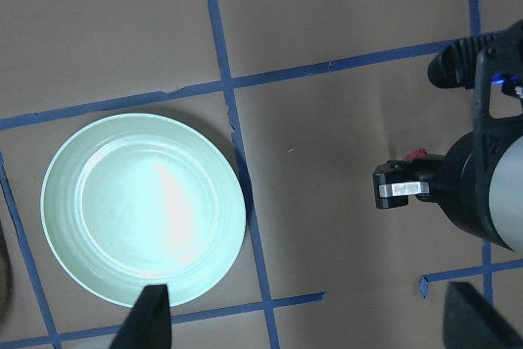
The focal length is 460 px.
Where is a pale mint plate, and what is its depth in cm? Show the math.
Location: (142, 200)
Opposite edges: (41, 209), (245, 209)
Size in pixels = 245 - 41 = 204 px
True size ≈ 19.6 cm
Distance from the camera = focal length · true size / size in pixels = 460 · 19.6 / 204 = 44.2 cm
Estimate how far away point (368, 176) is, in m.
0.462
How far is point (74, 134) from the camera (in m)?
0.425
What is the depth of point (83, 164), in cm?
44.3
